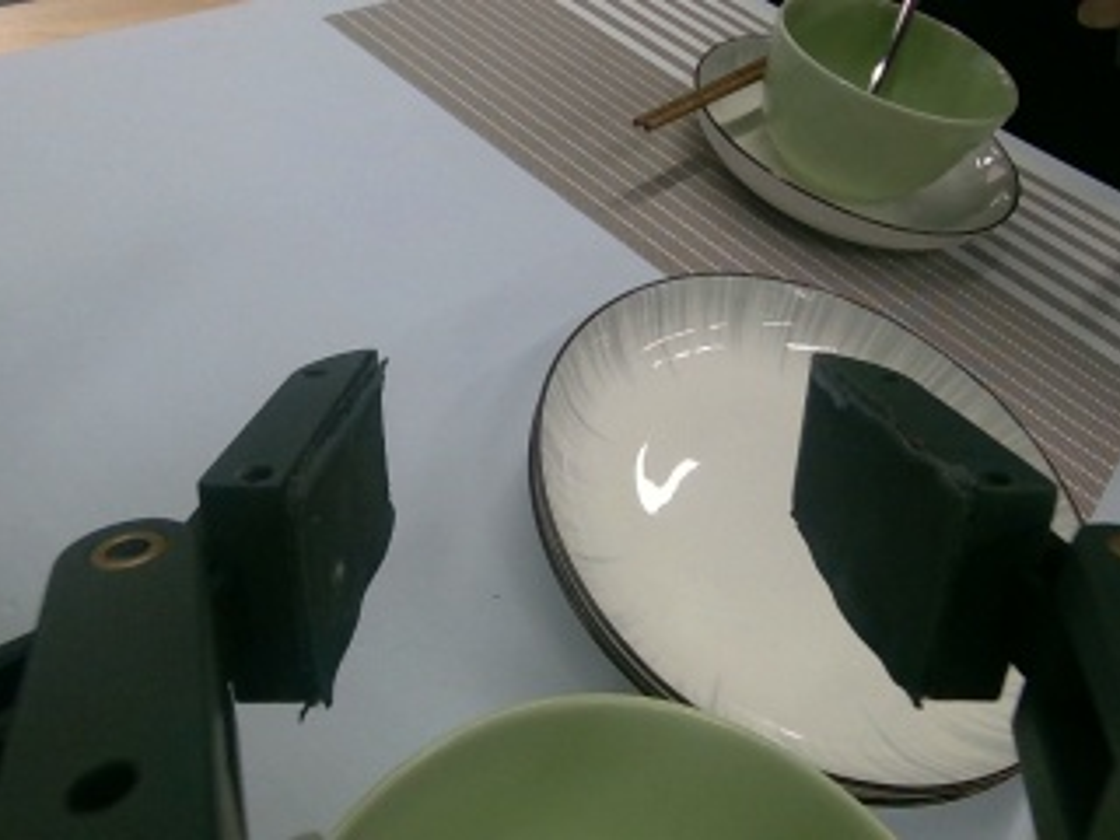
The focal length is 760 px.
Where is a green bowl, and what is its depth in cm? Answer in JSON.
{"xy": [869, 148], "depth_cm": 35.4}
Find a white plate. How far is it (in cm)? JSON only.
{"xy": [964, 201], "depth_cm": 39.8}
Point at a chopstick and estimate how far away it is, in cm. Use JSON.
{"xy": [687, 103], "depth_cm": 38.8}
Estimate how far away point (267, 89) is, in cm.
37.2
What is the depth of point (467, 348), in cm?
29.3
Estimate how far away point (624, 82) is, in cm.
44.4
